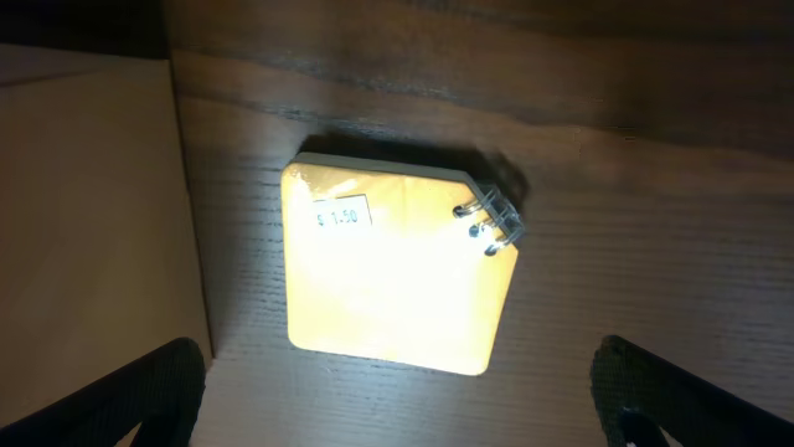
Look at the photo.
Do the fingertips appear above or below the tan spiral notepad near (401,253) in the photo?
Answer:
below
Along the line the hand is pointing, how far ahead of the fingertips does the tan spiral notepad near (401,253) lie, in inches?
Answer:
2.0 in
